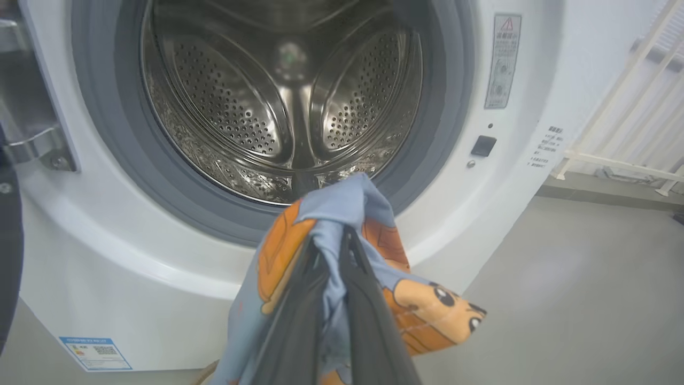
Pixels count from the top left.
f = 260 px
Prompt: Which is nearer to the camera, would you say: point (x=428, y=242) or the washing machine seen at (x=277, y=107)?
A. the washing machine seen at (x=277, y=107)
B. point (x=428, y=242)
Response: B

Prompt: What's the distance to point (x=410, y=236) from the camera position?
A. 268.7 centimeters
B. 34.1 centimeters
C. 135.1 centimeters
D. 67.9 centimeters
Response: B

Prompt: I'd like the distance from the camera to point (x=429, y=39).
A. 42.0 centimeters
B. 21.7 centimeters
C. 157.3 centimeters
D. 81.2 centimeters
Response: B

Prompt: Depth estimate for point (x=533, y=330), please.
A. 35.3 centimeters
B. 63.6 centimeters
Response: B

